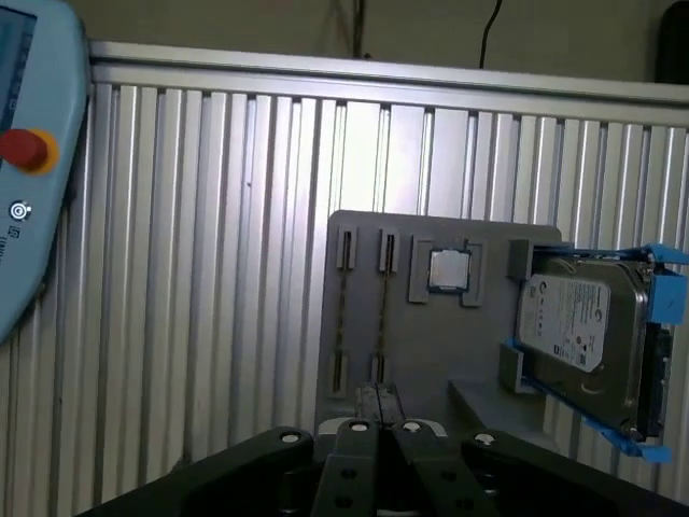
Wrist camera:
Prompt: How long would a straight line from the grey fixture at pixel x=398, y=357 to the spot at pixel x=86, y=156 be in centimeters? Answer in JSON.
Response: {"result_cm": 32.8}

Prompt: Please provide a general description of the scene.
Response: The photo looks down on a ribbed metal work surface, with the dark gripper visible at the bottom edge. A grey fixture holds computer parts, including a square chip, thin upright modules and a hard drive in a blue bracket. Part of a handheld control device is visible at the left edge.

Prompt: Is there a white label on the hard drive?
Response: Yes, the hard drive bears a white label.

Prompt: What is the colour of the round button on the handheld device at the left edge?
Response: The round button is red.

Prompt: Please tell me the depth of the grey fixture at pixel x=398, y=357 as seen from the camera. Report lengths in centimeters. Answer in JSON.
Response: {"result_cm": 37.6}

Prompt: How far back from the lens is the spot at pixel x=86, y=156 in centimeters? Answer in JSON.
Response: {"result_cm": 37.3}

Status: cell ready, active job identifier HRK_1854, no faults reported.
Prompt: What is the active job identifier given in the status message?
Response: HRK_1854

